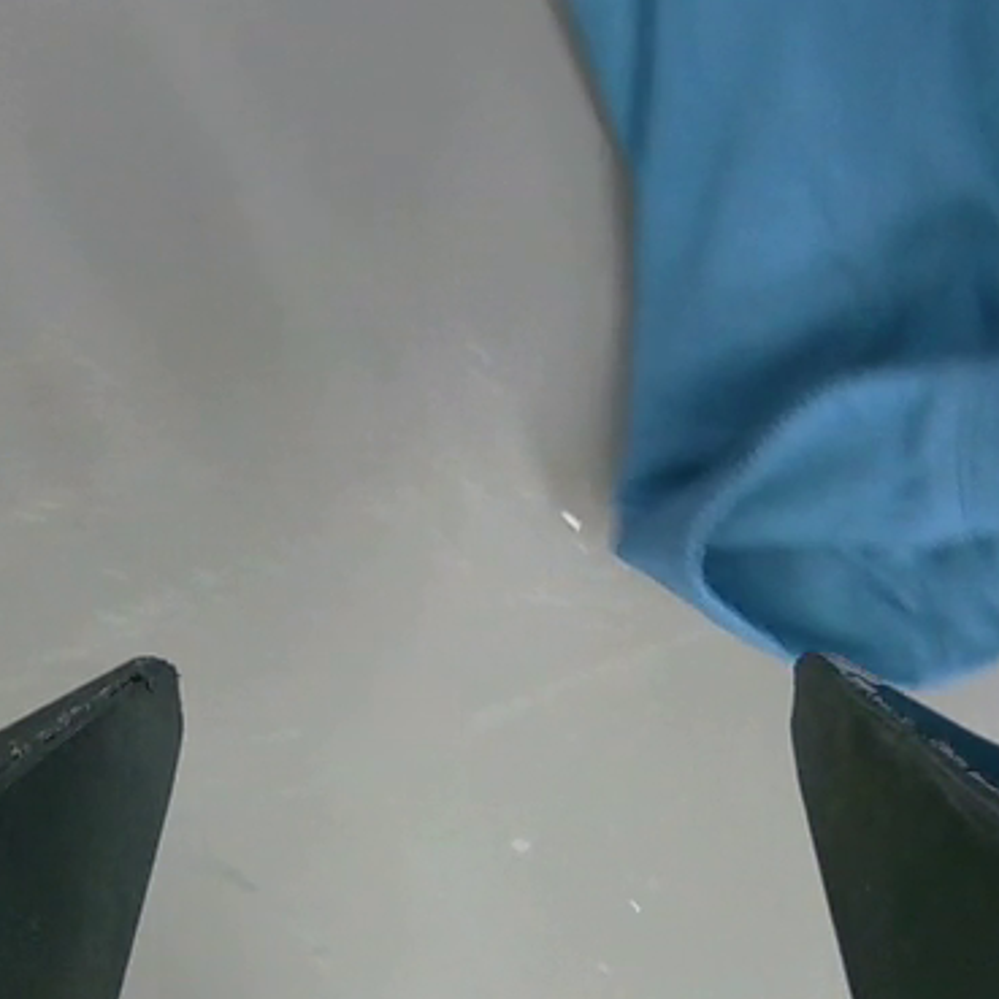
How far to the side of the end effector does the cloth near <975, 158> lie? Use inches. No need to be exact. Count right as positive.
4

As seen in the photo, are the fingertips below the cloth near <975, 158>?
yes

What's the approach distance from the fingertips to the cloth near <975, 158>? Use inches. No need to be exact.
4

